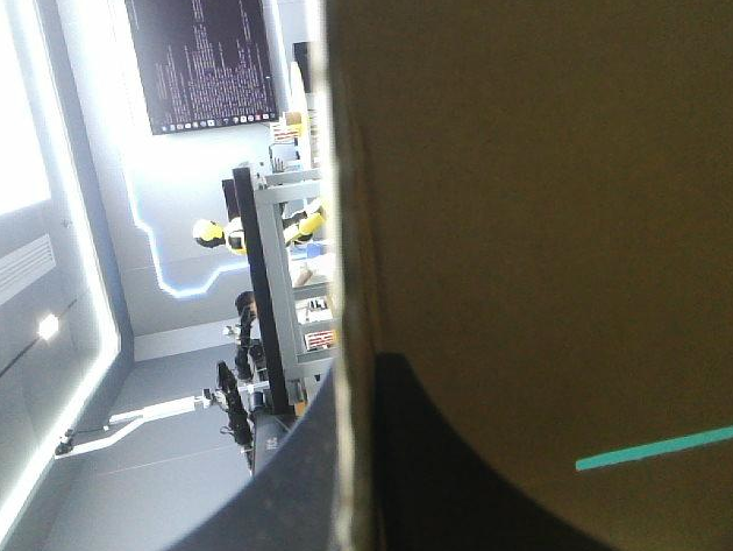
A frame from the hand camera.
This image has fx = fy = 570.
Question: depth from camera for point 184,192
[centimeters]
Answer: 453.3cm

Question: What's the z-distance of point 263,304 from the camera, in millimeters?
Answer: 1661mm

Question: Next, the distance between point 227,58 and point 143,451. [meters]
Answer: 2.881m

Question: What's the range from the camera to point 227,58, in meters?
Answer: 4.399m

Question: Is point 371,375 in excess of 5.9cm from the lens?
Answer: yes

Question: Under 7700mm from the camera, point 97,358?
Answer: yes

